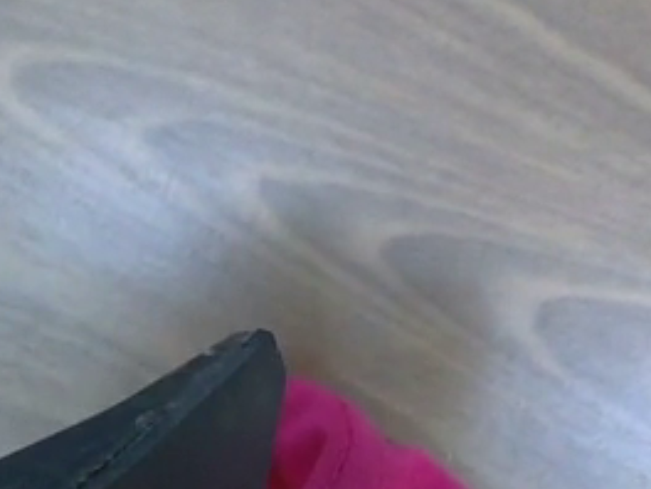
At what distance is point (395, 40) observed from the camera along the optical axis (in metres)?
0.203

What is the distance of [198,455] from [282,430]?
0.256ft

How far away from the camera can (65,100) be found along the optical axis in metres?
0.197

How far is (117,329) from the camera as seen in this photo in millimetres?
196

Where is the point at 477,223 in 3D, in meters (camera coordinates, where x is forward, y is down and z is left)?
(0.203, -0.004, -0.032)

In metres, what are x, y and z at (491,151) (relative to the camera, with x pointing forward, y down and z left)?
(0.204, -0.020, -0.036)

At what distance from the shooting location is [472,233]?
20.3cm

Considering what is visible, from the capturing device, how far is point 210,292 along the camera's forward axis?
0.198 metres

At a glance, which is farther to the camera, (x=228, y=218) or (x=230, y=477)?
(x=228, y=218)

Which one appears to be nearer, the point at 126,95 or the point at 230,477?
the point at 230,477

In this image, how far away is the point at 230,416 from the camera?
0.128m

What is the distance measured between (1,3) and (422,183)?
0.087 metres

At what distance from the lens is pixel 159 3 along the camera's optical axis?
0.655 feet

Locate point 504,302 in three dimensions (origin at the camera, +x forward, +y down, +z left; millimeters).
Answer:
(203, 12, -38)

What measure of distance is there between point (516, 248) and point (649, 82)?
0.049 m

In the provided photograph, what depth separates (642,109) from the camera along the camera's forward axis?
0.680 feet

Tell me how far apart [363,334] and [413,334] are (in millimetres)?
10

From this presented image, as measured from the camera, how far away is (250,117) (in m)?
0.200

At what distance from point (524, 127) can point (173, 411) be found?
11.8 centimetres

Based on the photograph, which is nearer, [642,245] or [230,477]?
[230,477]

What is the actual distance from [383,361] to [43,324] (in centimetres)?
6.5
